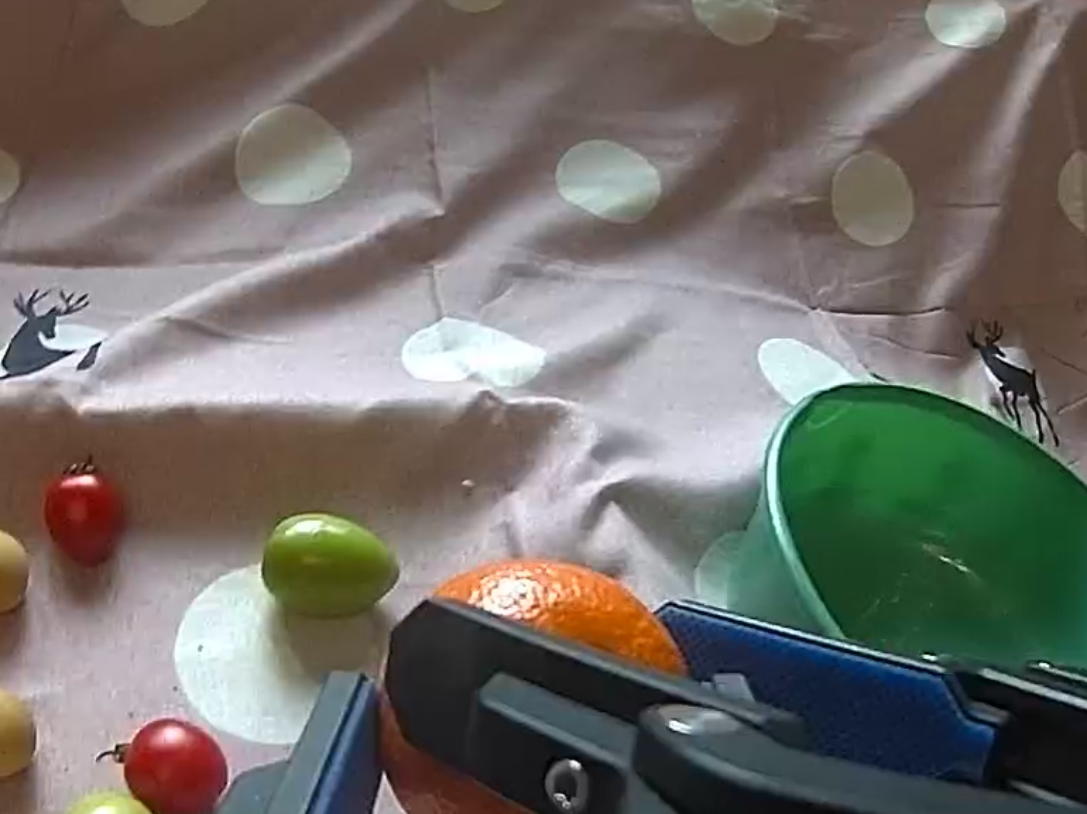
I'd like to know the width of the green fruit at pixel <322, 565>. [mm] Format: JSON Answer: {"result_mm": 45}
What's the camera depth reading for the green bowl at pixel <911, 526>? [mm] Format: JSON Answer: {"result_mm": 379}
